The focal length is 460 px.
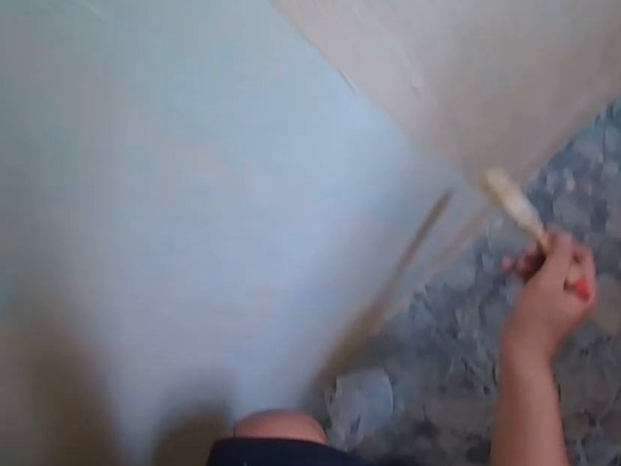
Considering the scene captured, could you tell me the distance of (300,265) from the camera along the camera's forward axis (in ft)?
1.41

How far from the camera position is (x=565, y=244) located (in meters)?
0.36

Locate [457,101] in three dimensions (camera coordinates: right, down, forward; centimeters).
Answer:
(12.6, -11.7, 38.2)

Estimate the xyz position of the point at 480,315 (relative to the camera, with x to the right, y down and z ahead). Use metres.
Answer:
(0.243, 0.120, 0.626)

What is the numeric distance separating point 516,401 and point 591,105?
1.465 feet

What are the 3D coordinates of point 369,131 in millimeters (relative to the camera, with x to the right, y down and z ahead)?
(43, -76, 341)

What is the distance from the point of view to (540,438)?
0.33 m

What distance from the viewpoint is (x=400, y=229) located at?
50.1 centimetres

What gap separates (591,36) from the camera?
0.42 m

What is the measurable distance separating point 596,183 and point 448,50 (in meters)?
0.40

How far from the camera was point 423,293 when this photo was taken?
67.8cm

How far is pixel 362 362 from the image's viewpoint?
70.4 cm

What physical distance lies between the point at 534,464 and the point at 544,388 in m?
0.07

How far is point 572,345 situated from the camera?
54.8 centimetres

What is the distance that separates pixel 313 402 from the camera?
71.1 centimetres
